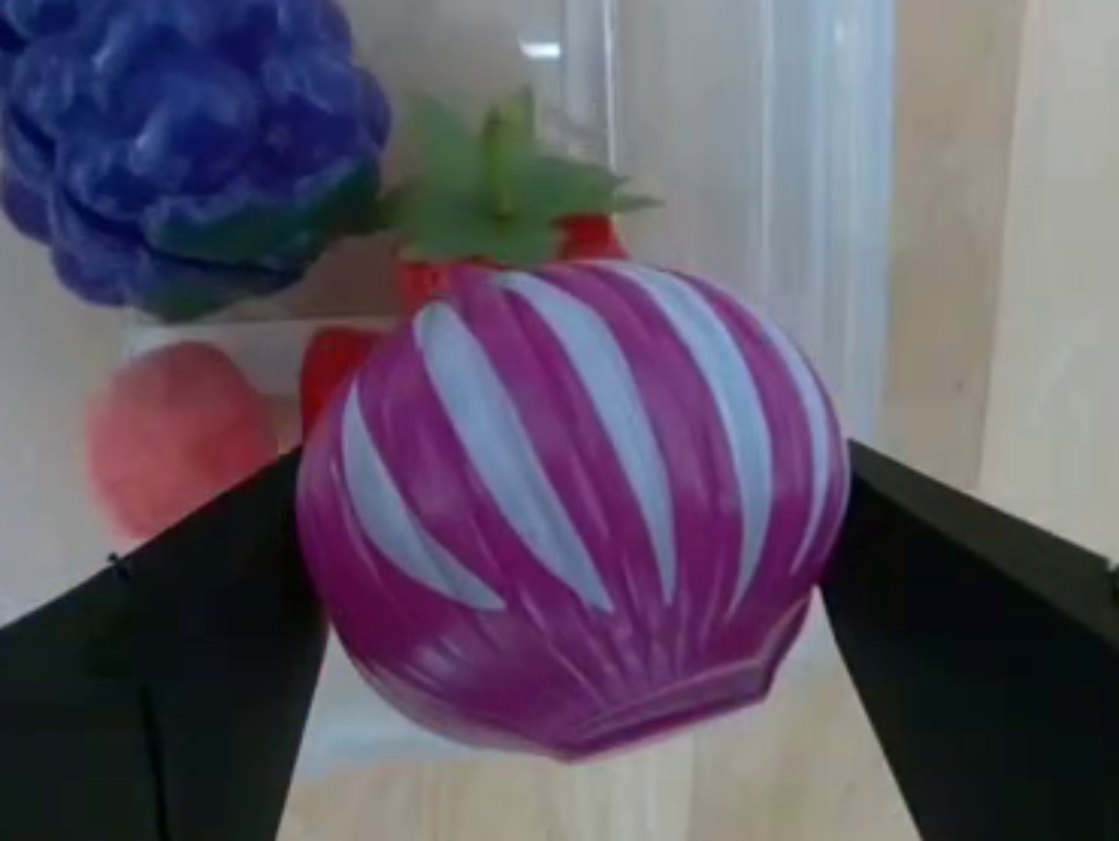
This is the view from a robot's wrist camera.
Operator: In the real world, how wide is the striped magenta fruit seen at 576,476?
Robot: 46 mm
Operator: From where this photo was taken, how far away is the striped magenta fruit seen at 576,476?
Robot: 74 mm
